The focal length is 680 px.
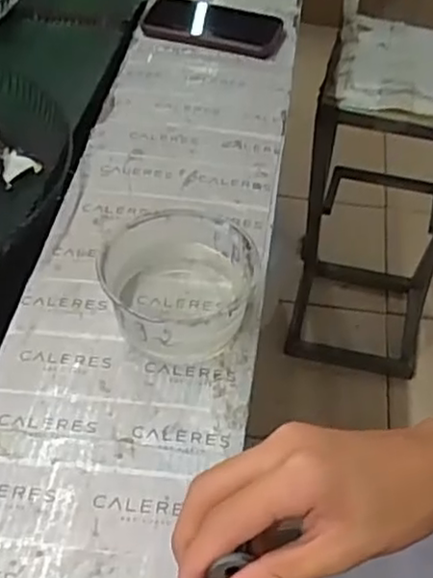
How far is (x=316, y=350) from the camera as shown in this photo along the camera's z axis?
1.55m

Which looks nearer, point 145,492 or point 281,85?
point 145,492

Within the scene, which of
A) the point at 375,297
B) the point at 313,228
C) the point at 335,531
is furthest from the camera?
the point at 375,297

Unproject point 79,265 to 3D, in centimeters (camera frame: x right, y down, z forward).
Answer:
(-11.6, -1.9, 58.8)

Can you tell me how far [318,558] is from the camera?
300 mm

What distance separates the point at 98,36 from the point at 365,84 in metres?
0.41

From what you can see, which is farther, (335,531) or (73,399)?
(73,399)

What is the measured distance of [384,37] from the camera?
1200mm

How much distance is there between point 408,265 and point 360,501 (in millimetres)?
1600

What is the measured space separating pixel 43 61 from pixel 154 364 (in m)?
0.61

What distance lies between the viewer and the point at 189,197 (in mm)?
647

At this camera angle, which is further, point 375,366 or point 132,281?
point 375,366

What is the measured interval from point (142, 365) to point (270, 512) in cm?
24.3

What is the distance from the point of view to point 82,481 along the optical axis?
458 millimetres

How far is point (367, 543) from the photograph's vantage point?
0.30 metres

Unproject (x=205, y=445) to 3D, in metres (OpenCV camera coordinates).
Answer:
(-0.008, 0.111, 0.479)

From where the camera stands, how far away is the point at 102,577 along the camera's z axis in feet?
1.37

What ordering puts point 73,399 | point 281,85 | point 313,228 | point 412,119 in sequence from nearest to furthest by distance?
1. point 73,399
2. point 281,85
3. point 412,119
4. point 313,228

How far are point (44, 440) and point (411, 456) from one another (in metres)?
0.27

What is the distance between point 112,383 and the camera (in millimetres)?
509

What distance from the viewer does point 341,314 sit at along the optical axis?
1.63 m

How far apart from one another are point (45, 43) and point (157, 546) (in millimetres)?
761

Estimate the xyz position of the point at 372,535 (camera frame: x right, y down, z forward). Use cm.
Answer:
(7.1, 11.2, 30.2)
